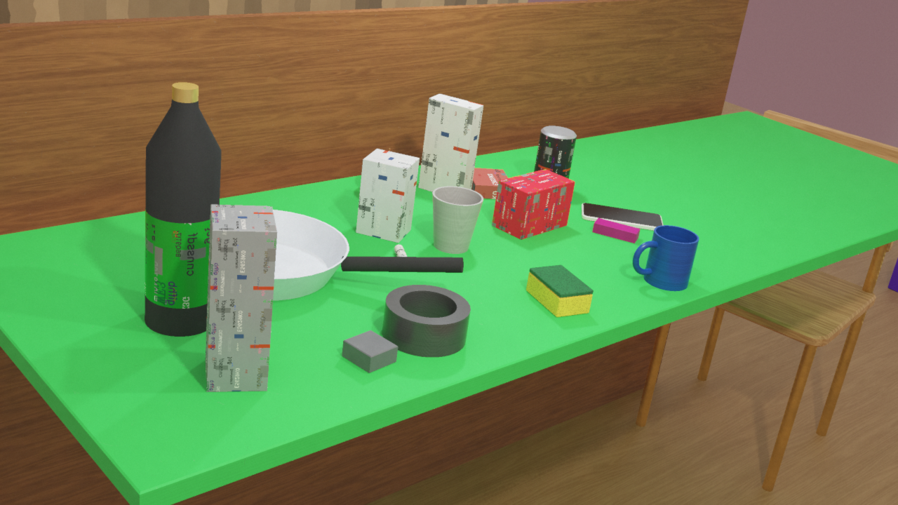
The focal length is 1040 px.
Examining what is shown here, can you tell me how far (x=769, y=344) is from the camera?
135.66 inches

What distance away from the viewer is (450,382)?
1.28 metres

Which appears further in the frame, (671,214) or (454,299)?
(671,214)

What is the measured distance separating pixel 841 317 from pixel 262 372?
6.072 ft

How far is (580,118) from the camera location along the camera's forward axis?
2387mm

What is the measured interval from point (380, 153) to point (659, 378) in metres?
1.76

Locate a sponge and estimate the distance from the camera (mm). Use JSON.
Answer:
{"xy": [559, 290], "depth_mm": 1472}

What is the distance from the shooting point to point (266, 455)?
1114 millimetres

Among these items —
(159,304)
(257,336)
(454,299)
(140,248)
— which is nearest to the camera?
(257,336)

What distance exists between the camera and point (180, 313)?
1.28m

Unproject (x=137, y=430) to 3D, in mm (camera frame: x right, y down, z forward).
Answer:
(-334, 191, 1111)

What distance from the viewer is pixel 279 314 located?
1.38 metres

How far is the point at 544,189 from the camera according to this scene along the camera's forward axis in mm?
1714

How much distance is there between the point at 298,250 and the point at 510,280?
0.32m

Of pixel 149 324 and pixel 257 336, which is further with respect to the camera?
pixel 149 324

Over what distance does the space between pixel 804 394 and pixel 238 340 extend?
7.916 feet

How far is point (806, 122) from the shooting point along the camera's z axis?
2777 mm

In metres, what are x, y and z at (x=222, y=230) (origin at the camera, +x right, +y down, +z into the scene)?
(-0.243, -0.024, 1.113)

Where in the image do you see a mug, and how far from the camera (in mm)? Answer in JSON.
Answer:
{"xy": [668, 257], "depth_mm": 1590}
